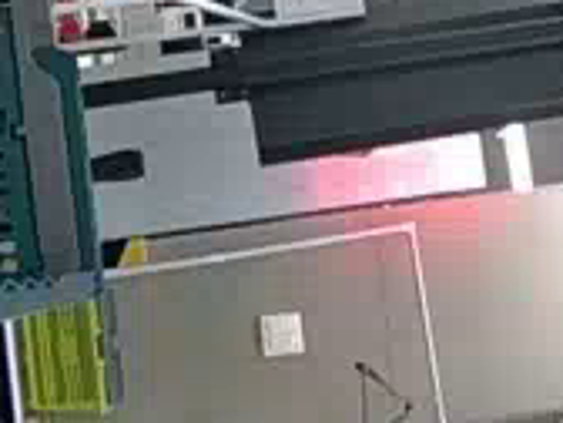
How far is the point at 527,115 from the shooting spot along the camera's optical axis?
1641mm

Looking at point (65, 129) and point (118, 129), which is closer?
point (65, 129)

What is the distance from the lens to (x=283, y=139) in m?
1.588

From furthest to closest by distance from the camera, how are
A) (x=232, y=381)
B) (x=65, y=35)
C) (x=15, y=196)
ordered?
(x=232, y=381) > (x=65, y=35) > (x=15, y=196)

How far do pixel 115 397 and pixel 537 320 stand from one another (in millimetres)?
1284

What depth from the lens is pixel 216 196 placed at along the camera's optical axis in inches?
90.00

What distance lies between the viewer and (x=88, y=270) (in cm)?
51.6

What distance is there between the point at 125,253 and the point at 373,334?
2.631 feet

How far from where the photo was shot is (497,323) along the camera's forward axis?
2237 mm

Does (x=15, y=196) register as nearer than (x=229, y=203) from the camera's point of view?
Yes

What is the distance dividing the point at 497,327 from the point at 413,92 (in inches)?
38.62

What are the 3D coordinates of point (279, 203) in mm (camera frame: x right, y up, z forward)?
(-5, 26, 2293)

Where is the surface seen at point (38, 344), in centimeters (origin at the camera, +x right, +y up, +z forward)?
(-63.2, -34.5, 189.4)

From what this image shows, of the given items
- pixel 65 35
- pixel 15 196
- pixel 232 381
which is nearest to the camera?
pixel 15 196

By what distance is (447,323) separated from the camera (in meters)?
2.241

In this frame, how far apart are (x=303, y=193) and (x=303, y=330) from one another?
428 millimetres

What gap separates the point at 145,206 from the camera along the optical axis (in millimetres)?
2279

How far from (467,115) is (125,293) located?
47.11 inches

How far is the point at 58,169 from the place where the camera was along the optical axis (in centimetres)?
51.2

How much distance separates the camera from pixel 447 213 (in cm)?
226.6

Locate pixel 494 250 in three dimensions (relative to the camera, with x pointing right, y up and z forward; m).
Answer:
(0.661, -0.120, 2.254)

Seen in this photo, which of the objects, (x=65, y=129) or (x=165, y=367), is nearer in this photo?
(x=65, y=129)

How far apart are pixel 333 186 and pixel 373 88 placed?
764 mm
